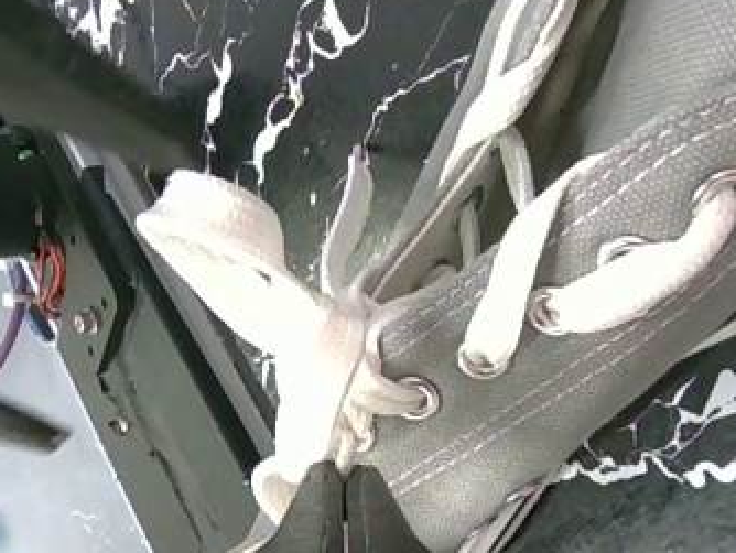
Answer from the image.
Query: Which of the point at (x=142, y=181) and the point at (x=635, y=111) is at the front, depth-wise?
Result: point at (x=635, y=111)
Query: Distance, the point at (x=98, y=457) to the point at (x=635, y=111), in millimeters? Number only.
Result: 409
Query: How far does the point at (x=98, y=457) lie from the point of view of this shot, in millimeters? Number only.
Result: 475
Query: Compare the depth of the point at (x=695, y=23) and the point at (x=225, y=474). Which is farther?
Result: point at (x=225, y=474)
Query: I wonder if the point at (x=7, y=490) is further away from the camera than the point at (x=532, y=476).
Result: yes
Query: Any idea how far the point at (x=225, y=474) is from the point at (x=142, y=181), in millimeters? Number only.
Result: 133
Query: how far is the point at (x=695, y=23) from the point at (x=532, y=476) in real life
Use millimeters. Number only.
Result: 86
